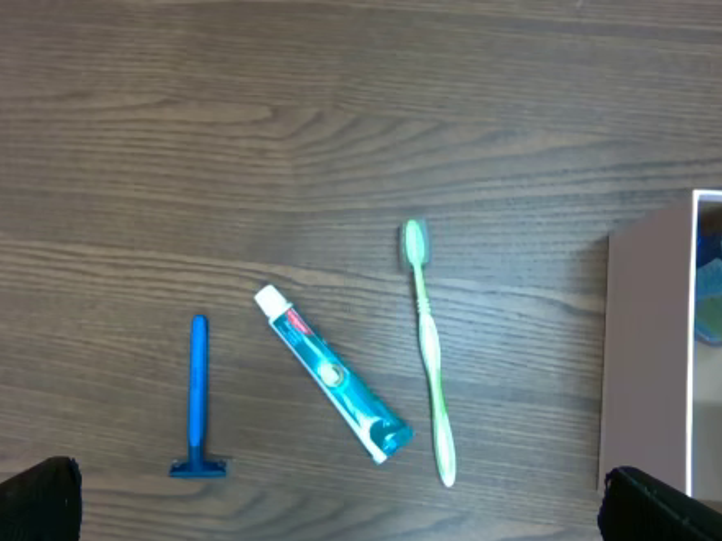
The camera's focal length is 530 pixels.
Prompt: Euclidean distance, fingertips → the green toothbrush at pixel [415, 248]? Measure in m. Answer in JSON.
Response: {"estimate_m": 0.290}

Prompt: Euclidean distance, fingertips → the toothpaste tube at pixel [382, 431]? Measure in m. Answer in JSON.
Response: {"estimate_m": 0.281}

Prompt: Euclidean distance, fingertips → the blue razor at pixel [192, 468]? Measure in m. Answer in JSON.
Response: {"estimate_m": 0.305}

